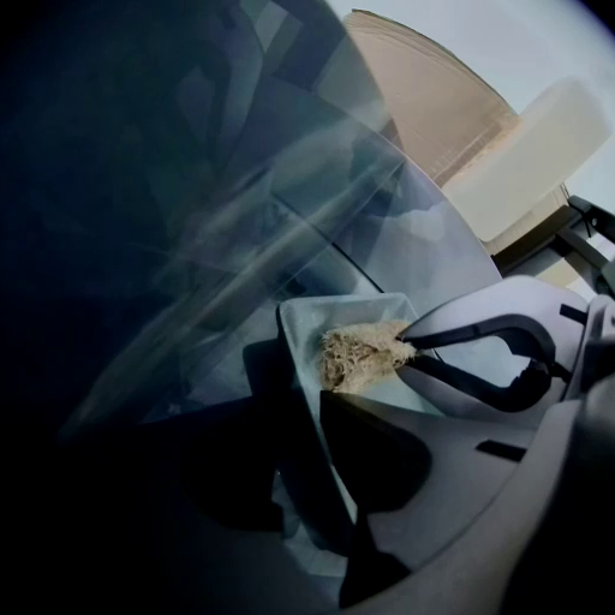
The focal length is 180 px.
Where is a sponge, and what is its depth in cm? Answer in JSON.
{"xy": [360, 356], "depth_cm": 10.3}
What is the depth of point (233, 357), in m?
0.12
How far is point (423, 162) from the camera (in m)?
0.21
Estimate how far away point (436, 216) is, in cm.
14.6
